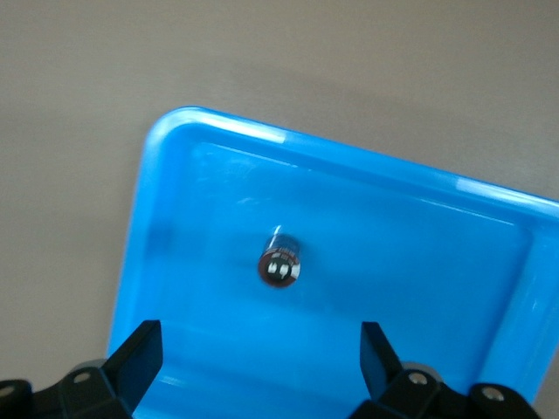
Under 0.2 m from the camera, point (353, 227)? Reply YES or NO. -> NO
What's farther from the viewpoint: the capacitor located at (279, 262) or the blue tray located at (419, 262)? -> The blue tray
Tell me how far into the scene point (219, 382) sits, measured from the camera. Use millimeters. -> Approximately 306 mm
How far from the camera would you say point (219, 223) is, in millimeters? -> Approximately 283 mm
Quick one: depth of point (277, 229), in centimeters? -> Approximately 28.2 cm
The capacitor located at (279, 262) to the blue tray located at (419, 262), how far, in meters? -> Approximately 0.122 m
